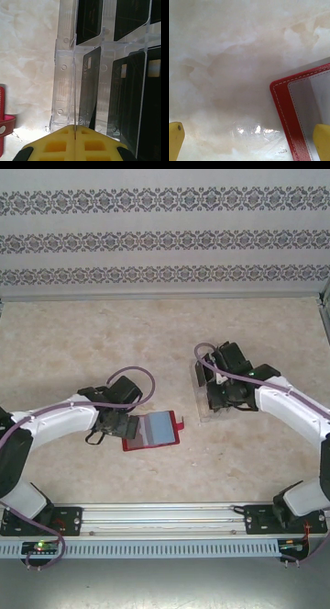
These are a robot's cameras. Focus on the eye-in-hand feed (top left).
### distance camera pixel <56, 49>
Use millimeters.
It's roughly 184mm from the lens.

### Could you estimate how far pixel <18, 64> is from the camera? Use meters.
About 0.187m from the camera.

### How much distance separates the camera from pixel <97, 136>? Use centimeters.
7.4cm from the camera.

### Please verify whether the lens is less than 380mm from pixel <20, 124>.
Yep

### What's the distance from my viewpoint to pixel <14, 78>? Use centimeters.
18.8cm, roughly.

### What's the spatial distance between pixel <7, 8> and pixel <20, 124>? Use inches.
It comes to 6.7in.

